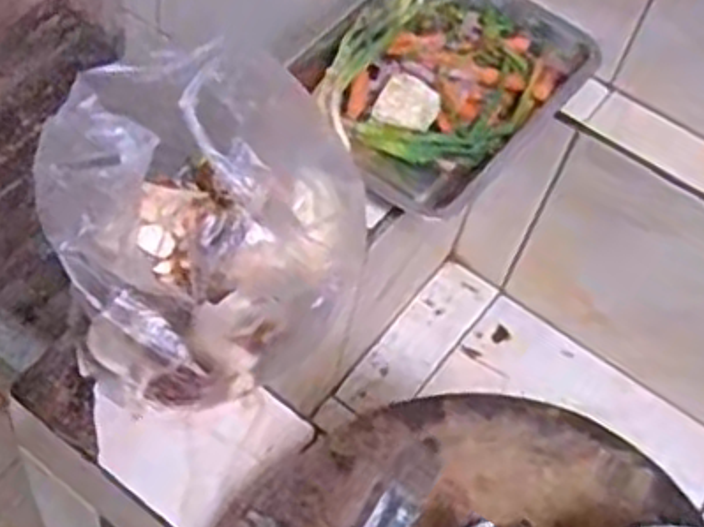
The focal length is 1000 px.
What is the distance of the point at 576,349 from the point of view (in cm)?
114.8

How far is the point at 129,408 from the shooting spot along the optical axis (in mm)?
743

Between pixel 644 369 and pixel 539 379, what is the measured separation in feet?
0.360

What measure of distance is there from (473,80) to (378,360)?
33.2 centimetres

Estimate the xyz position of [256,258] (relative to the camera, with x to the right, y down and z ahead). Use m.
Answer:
(-0.070, -0.004, 0.731)

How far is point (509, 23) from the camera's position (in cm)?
97.1

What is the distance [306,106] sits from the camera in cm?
83.0

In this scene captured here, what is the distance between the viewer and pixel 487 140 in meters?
0.892

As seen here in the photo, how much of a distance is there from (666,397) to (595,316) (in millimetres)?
114

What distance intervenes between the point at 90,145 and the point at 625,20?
50.1 centimetres

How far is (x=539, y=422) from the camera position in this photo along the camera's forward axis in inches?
28.21

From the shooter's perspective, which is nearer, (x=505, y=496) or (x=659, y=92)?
(x=505, y=496)

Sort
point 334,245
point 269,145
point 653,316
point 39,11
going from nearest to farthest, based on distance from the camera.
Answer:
point 334,245 < point 269,145 < point 653,316 < point 39,11

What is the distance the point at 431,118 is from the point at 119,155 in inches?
12.94

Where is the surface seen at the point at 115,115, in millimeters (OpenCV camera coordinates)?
(-163, -103, 682)

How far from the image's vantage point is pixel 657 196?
995 mm

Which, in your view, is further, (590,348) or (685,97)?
(590,348)

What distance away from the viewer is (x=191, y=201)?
2.539 ft

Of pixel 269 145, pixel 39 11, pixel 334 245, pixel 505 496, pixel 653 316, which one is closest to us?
pixel 505 496

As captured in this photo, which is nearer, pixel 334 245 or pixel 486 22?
pixel 334 245

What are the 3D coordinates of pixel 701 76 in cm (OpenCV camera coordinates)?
(29.8, -16.0, 91.8)

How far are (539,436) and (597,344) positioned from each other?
45.5 cm

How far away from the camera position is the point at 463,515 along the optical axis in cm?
65.9
